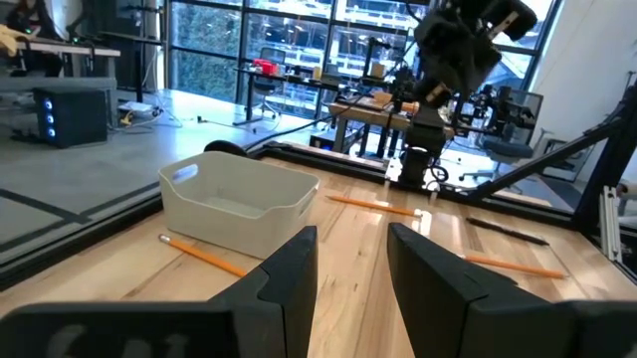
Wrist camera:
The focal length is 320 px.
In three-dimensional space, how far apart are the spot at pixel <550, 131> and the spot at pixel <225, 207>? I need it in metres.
4.2

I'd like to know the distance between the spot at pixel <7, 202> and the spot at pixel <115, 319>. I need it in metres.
2.7

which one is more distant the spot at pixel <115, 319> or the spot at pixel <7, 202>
spot at pixel <7, 202>

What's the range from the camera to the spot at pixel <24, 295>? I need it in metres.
0.3

